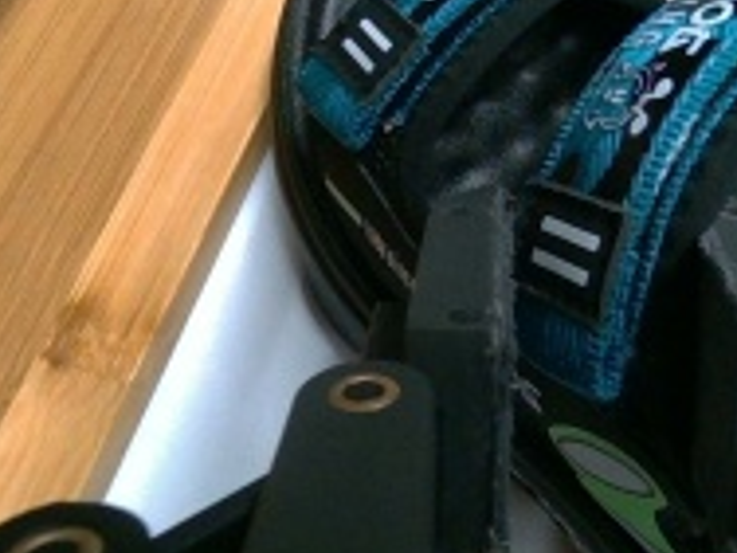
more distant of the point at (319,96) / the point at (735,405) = The point at (319,96).
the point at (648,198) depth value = 3.1 inches.
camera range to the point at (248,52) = 7.4 inches.
